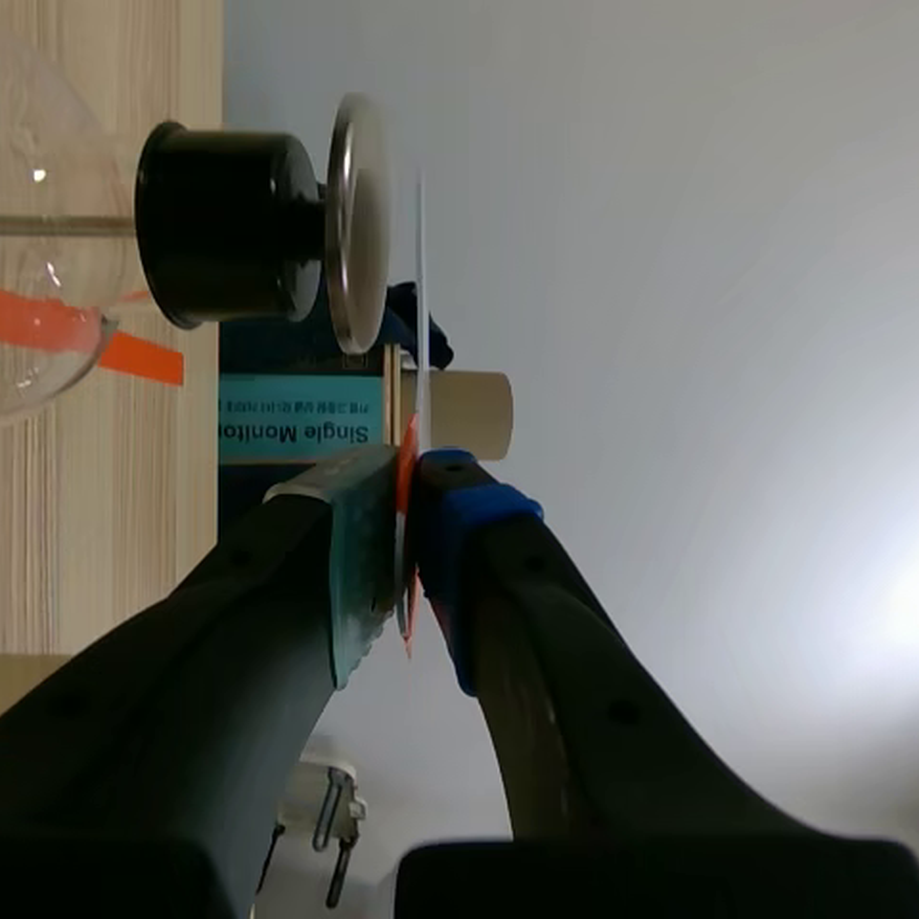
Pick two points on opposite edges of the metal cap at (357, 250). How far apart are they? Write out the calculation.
True size ≈ 4.7 cm
Opposite edges: (357, 94), (357, 355)
Apparent size = 355 − 94 = 261 px
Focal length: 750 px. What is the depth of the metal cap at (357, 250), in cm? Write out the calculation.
Distance from the camera = focal length × true size ÷ apparent size = 750 × 4.7 ÷ 261 = 13.5 cm
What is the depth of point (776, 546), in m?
1.429
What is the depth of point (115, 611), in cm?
35.9
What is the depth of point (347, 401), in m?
0.587
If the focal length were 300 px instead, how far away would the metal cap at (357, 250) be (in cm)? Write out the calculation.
Distance from the camera = focal length × true size ÷ apparent size = 300 × 4.7 ÷ 261 = 5.4 cm
